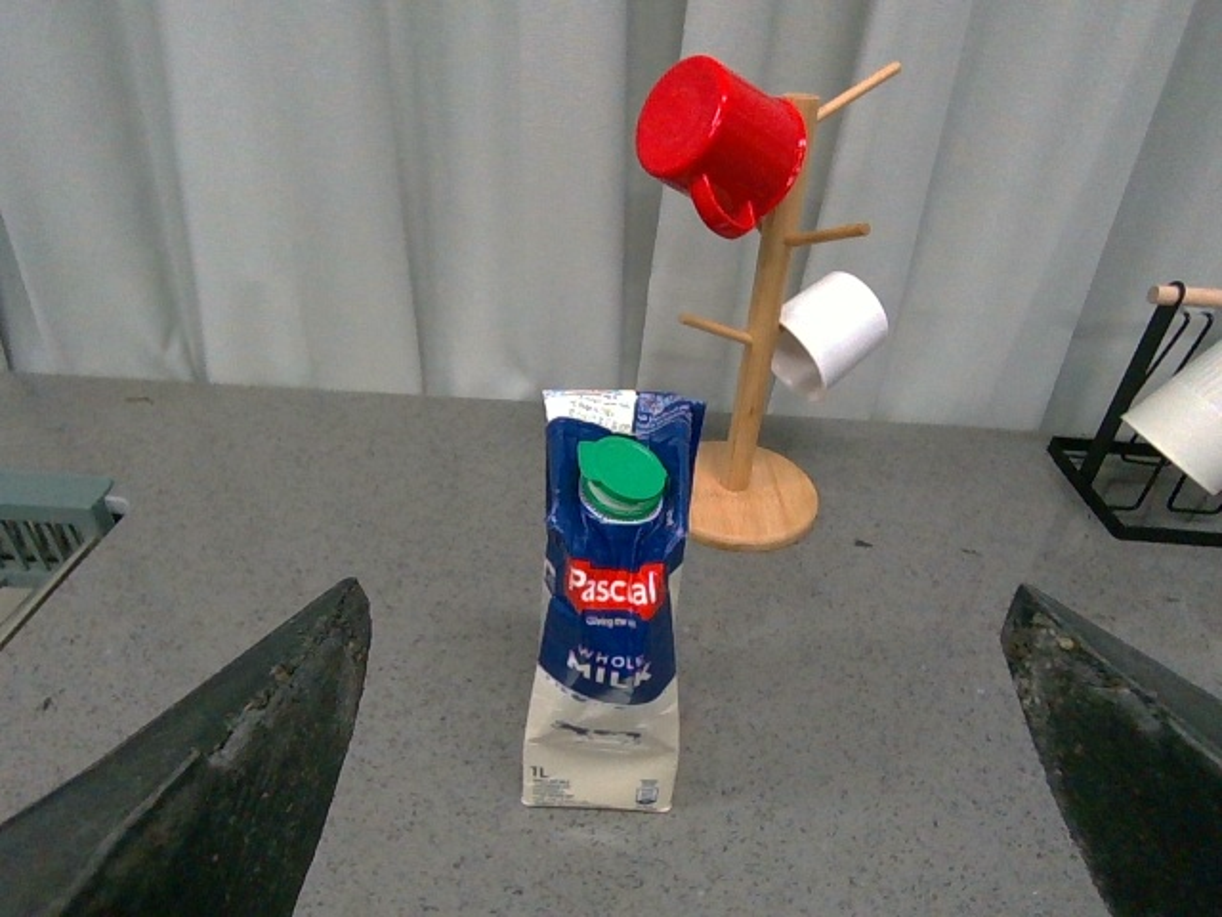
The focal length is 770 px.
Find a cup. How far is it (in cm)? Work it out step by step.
Pixel: (722, 142)
Edge pixels: (656, 82), (784, 195)
Apparent span = √((784 - 656)² + (195 - 82)²) = 171 px
Physical span ≈ 9.2 cm
Depth = focal length × physical span / apparent span = 770 × 9.2 / 171 = 41.4 cm
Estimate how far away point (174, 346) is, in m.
0.705
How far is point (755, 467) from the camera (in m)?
0.621
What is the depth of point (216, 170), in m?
0.607
